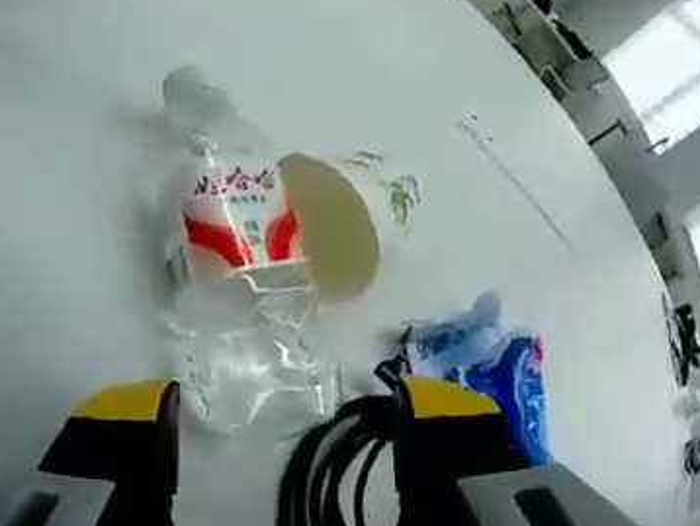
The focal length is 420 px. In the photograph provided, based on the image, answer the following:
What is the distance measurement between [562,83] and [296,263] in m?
3.495

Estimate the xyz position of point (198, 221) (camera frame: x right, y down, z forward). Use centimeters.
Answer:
(-5.7, -1.5, 14.8)

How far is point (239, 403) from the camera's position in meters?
0.165

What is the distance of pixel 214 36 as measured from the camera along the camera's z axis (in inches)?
9.93

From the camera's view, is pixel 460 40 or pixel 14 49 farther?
pixel 460 40

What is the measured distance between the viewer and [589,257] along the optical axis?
61.1 centimetres

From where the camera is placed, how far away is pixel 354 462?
0.209m

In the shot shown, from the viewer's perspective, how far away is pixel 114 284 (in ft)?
0.530

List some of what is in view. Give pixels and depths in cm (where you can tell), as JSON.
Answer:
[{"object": "coiled black cable", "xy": [333, 499]}, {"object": "paper cup", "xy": [343, 216], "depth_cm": 18.8}, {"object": "blue tissue pack", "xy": [493, 366], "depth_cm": 27.0}, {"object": "clear plastic bottle", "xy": [225, 255]}, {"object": "white table", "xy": [0, 167], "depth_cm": 13.6}]

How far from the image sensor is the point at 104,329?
0.153 m

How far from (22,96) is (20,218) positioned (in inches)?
2.81

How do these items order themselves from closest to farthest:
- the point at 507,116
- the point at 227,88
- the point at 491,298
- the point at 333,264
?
the point at 333,264 < the point at 227,88 < the point at 491,298 < the point at 507,116

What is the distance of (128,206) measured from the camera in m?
0.177

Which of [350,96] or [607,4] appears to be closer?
[350,96]

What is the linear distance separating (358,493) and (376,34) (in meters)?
0.434

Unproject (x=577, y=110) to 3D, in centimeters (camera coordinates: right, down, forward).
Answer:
(205.2, -122.2, 304.4)

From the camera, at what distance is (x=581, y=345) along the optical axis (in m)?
0.469

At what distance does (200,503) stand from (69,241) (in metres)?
0.132
